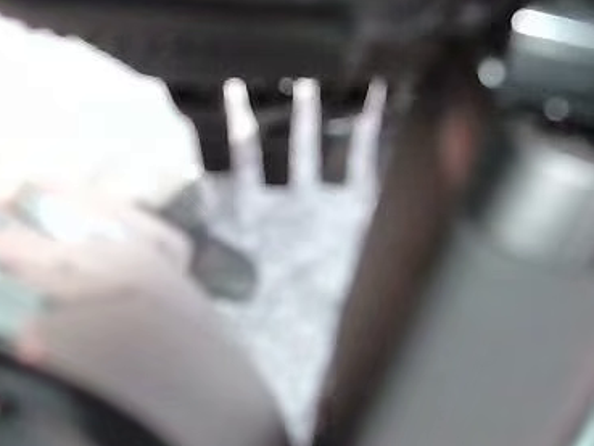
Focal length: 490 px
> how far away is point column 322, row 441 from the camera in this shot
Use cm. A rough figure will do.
~10 cm
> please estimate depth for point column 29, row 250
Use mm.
~124 mm
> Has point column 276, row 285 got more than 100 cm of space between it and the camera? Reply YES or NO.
NO
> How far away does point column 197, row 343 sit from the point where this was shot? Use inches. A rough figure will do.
~5 in
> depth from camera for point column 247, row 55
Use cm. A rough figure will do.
~6 cm
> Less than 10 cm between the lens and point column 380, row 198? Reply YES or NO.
YES
